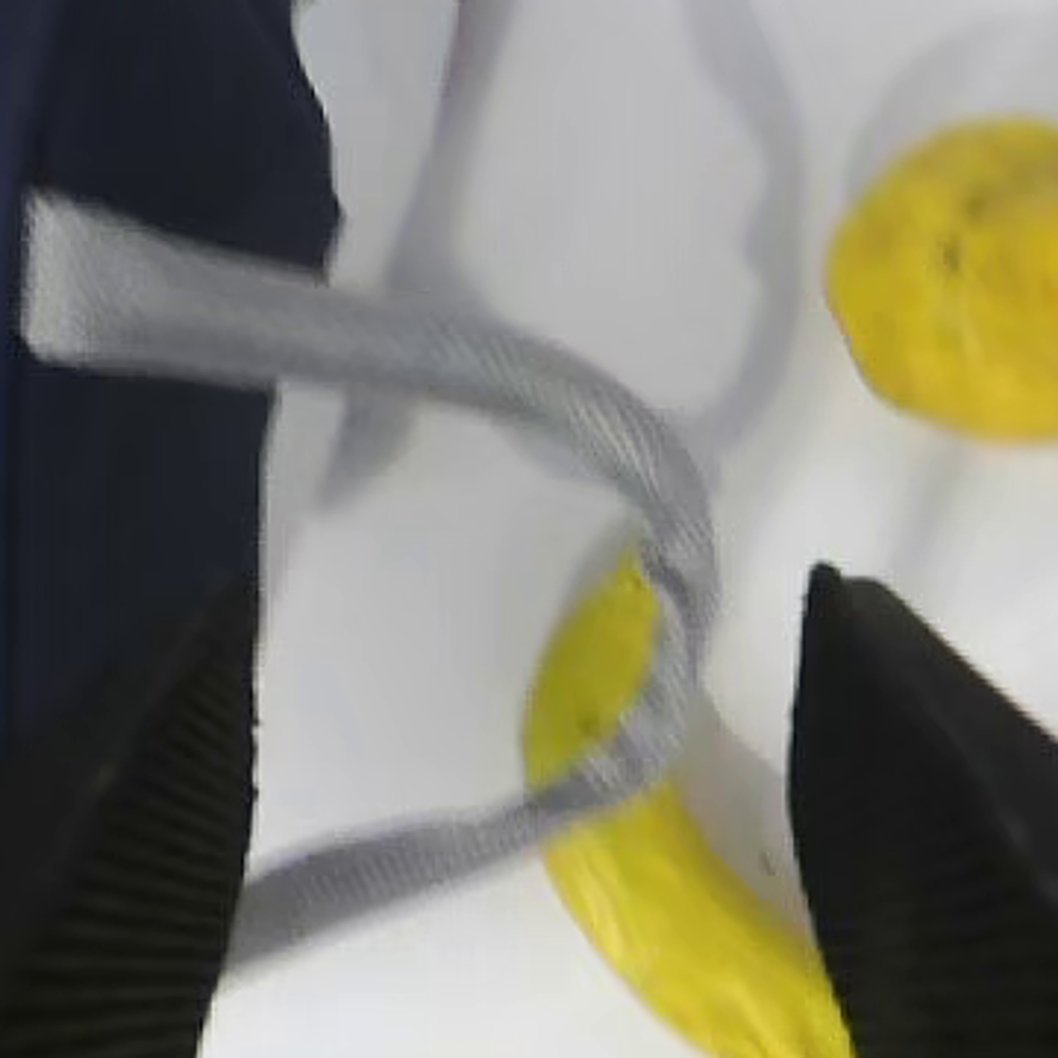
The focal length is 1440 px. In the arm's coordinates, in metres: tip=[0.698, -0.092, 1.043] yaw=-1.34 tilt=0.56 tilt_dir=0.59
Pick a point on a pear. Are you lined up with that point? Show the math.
Pear: at (1006, 286)
Spot straight below the gripper: (713, 567)
Gap right in the image ≈ 0.062 m
Gap up in the image ≈ 0.055 m
Image right, in the arm's axes = (cos(yaw), sin(yaw)) = (cos(-1.34), sin(-1.34)) = (0.229, -0.973)
Image up, in the arm's axes = (-sin(yaw), cos(yaw)) = (0.973, 0.229)
Move = gap right · image right + gap up · image up = 0.062 · (0.229, -0.973) + 0.055 · (0.973, 0.229) = (0.068, -0.048) m
New position = tip + move = (0.698, -0.092) + (0.068, -0.048) = (0.766, -0.140) m
Distance to move = √(0.068² + (-0.048)²) = 0.083 m
Lined up (within 0.02 m)? 0.083 ≥ 0.02, so no
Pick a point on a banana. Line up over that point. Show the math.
Banana: at (671, 900)
Spot straight below the gripper: (713, 567)
Gap right in the image ≈ -0.008 m
Gap up in the image ≈ -0.069 m
Image right, in the arm's axes = (cos(yaw), sin(yaw)) = (cos(-1.34), sin(-1.34)) = (0.229, -0.973)
Image up, in the arm's axes = (-sin(yaw), cos(yaw)) = (0.973, 0.229)
Move = gap right · image right + gap up · image up = -0.008 · (0.229, -0.973) + (-0.069) · (0.973, 0.229) = (-0.069, -0.008) m
New position = tip + move = (0.698, -0.092) + (-0.069, -0.008) = (0.629, -0.100) m
Distance to move = √((-0.069)² + (-0.008)²) = 0.069 m
Lined up before the move (within 0.02 m)? 0.069 ≥ 0.02, so no
